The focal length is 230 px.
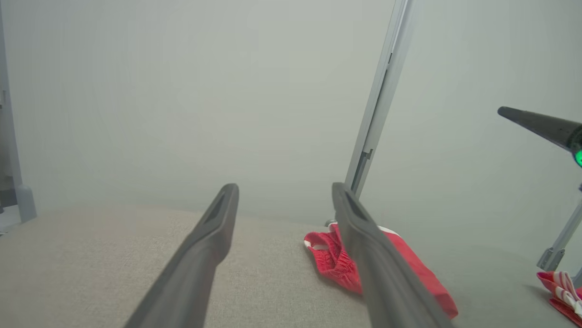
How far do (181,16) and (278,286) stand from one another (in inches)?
25.18

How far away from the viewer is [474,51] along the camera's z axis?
2.239ft

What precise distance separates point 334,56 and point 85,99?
0.662 metres

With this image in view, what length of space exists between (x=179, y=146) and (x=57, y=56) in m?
0.357

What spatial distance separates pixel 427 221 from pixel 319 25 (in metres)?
0.729

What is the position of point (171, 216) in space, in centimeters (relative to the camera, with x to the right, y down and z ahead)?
(-22.0, 9.6, 42.5)

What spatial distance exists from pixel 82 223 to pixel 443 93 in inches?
36.18

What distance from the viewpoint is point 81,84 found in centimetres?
58.3

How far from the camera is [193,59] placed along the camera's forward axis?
1.988 feet

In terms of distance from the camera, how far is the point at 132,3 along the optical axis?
553 mm

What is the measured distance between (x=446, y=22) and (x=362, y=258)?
0.829 m

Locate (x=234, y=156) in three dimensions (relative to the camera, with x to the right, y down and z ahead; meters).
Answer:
(-0.165, -0.021, 0.687)

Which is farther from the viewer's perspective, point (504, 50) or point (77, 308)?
point (504, 50)

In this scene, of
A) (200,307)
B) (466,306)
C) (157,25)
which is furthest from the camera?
(157,25)

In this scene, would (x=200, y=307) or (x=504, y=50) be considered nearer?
(x=200, y=307)

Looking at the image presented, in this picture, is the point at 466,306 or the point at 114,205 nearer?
the point at 466,306

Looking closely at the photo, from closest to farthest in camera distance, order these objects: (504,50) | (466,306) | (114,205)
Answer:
1. (466,306)
2. (114,205)
3. (504,50)

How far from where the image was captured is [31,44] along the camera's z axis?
54.1 centimetres

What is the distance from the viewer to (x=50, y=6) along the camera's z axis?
527 mm

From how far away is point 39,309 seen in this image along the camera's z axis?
0.698 feet

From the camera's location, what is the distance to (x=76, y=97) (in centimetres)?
58.9

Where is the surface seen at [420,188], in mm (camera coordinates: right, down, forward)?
(434, 82, 791)

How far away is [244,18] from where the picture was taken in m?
0.597
